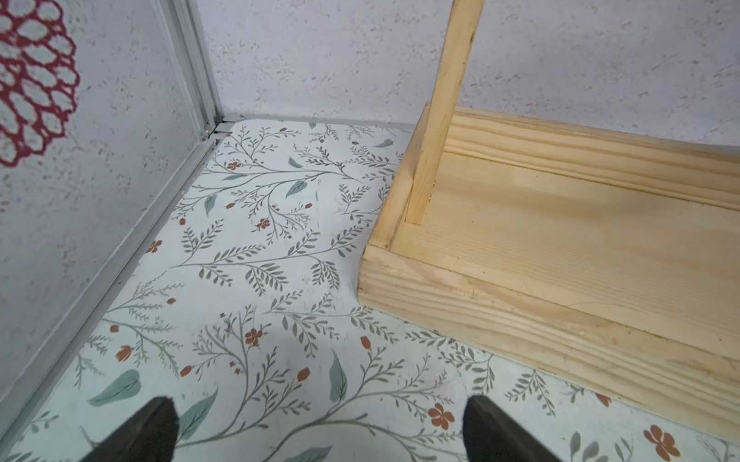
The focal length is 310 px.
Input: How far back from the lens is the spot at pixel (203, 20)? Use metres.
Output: 0.385 metres
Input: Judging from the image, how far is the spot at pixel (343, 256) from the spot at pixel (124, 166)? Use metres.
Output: 0.276 metres
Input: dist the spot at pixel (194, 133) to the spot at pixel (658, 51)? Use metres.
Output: 0.576 metres
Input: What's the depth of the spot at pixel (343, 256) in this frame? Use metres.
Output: 0.274 metres
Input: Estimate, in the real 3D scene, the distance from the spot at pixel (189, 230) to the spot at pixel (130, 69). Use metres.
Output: 0.197 metres
